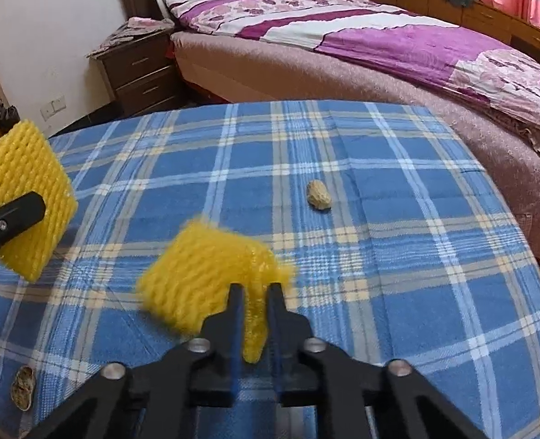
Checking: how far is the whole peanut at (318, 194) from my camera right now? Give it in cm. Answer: 18.2
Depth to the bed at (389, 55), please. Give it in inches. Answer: 23.7
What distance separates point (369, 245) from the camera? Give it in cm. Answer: 16.0
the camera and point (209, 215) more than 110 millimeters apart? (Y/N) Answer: Y
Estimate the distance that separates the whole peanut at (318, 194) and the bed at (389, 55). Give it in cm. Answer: 66.0
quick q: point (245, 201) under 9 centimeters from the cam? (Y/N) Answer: N
